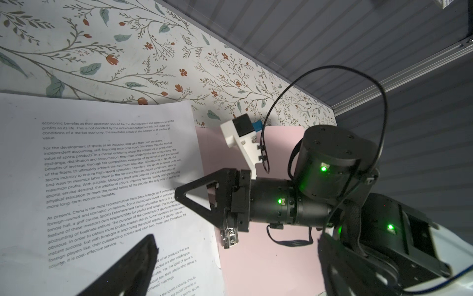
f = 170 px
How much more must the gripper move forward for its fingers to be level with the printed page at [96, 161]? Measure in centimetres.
The printed page at [96, 161]: 12.3 centimetres.
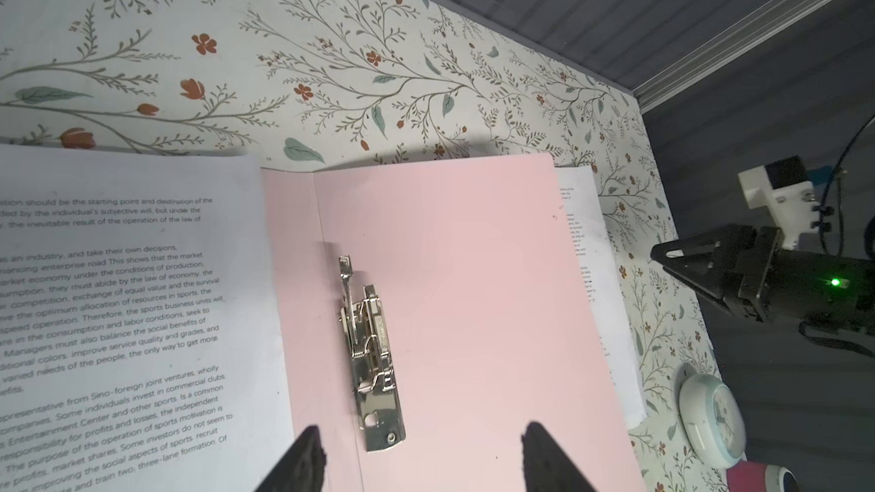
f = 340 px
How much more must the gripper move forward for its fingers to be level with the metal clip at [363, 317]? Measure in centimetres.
The metal clip at [363, 317]: 14.3 centimetres.
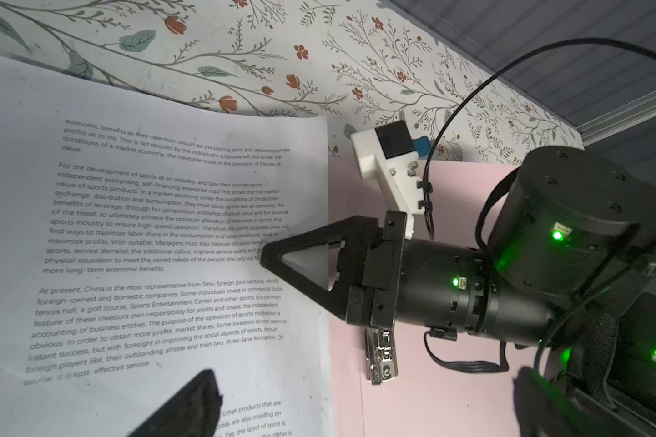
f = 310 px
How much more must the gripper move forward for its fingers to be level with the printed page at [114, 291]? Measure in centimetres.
The printed page at [114, 291]: 9.2 centimetres.
